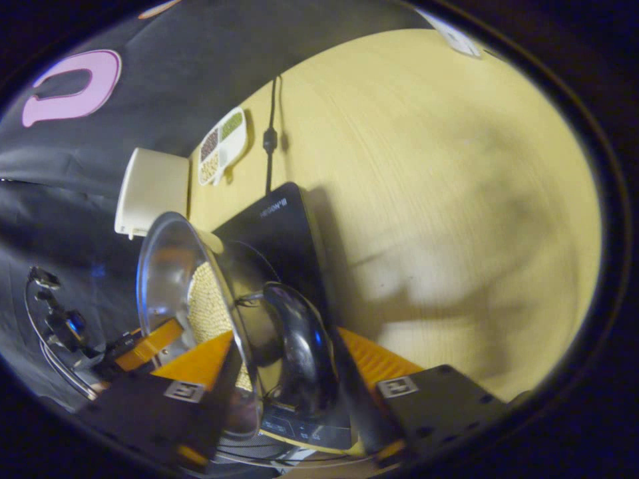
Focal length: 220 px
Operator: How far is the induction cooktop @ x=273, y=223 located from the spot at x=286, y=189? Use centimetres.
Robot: 3.8
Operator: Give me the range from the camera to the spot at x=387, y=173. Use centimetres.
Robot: 19.8
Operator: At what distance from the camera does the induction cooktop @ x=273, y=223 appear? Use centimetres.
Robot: 19.9
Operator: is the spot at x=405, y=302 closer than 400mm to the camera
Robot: yes
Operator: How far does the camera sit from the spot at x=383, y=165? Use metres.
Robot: 0.200
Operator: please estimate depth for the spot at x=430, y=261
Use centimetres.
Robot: 16.8
